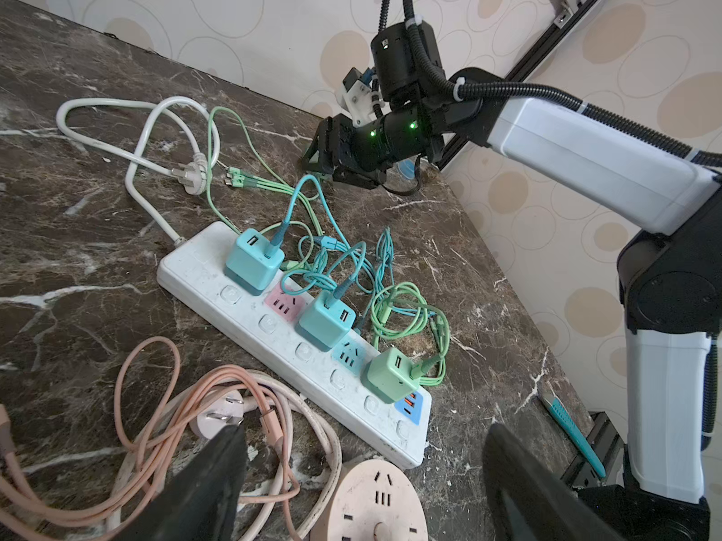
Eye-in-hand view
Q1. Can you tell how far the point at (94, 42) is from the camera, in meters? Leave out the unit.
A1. 0.382

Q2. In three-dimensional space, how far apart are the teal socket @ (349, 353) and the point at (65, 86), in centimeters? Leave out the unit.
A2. 40.3

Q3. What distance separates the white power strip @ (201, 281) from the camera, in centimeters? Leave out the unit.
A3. 26.6

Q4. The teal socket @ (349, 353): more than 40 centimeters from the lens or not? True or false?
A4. False

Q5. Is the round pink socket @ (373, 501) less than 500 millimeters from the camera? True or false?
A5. True

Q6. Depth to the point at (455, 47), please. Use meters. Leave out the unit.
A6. 0.664

